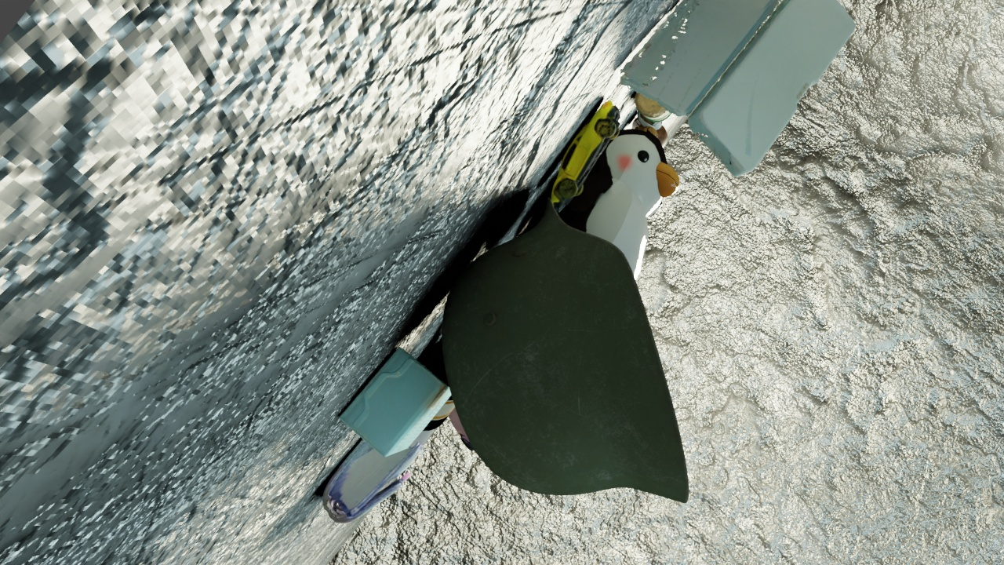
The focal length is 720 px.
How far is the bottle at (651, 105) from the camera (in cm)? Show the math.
Edges: (633, 98), (669, 116)
Physical size: about 4.6 cm
Size in the image = sqrt((669 - 633)^2 + (116 - 98)^2) = 40 px
Distance from the camera = focal length * physical size / size in the image = 720 * 4.6 / 40 = 82.8 cm
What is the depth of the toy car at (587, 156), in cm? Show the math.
Edges: (615, 105), (554, 205)
Physical size: about 10.3 cm
Size in the image = sqrt((615 - 554)^2 + (205 - 105)^2) = 117 px
Distance from the camera = focal length * physical size / size in the image = 720 * 10.3 / 117 = 63.4 cm
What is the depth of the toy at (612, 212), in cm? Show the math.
Edges: (652, 133), (582, 232)
Physical size: about 12.8 cm
Size in the image = sqrt((652 - 582)^2 + (232 - 133)^2) = 121 px
Distance from the camera = focal length * physical size / size in the image = 720 * 12.8 / 121 = 76.2 cm
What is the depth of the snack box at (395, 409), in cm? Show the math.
Edges: (426, 368), (365, 441)
Physical size: about 8.5 cm
Size in the image = sqrt((426 - 365)^2 + (441 - 368)^2) = 95 px
Distance from the camera = focal length * physical size / size in the image = 720 * 8.5 / 95 = 64.4 cm
